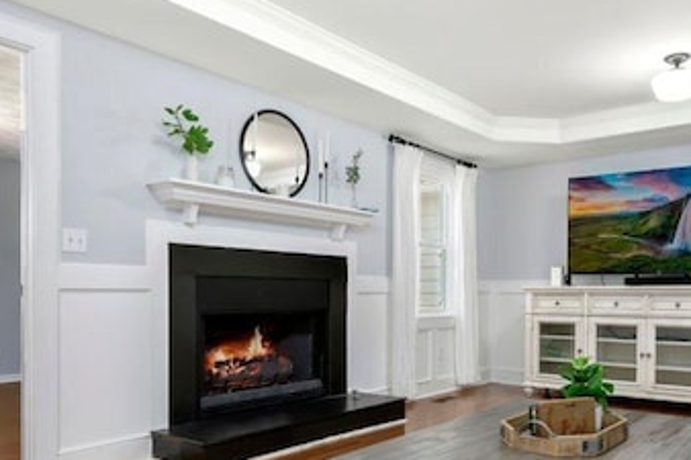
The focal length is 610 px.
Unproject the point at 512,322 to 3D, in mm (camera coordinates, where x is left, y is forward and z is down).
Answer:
(-1656, 5812, 912)

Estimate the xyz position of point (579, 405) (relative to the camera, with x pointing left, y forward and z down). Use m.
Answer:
(-0.73, 1.78, 0.55)

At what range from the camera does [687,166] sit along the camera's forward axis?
471cm

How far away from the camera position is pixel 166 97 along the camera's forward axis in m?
3.56

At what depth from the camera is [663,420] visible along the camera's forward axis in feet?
6.55

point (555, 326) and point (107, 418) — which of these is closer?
point (107, 418)

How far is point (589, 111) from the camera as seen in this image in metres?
4.78

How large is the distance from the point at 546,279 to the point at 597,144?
1.33m

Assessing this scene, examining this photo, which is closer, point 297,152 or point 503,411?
point 503,411

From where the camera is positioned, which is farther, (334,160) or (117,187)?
(334,160)

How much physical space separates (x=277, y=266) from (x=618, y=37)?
2430 mm

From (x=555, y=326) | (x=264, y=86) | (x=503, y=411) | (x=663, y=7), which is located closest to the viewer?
(x=503, y=411)

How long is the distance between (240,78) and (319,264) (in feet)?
4.11

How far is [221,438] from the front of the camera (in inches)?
117

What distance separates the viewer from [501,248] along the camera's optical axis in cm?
596

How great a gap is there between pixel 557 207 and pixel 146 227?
12.4ft

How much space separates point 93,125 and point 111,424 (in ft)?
4.86

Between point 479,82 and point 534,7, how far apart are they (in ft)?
3.65

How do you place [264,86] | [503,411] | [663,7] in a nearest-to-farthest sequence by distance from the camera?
1. [503,411]
2. [663,7]
3. [264,86]

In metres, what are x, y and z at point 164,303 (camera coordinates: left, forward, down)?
(0.95, 3.40, 0.41)

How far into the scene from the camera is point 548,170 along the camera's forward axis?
5.73 meters

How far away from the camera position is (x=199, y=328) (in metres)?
3.49

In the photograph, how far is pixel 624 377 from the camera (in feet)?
14.9
